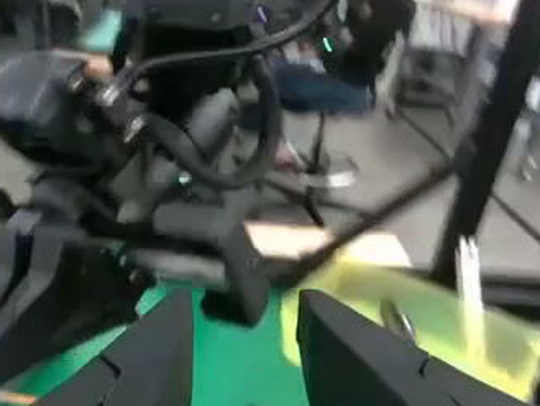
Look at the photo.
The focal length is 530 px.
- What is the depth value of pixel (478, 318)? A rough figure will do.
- 67 cm
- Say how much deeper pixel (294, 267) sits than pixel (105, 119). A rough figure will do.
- 51 cm
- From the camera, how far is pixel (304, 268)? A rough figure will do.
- 72 cm
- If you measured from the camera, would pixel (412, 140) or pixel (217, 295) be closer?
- Pixel (217, 295)
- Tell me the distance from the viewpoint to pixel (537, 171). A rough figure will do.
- 385 cm
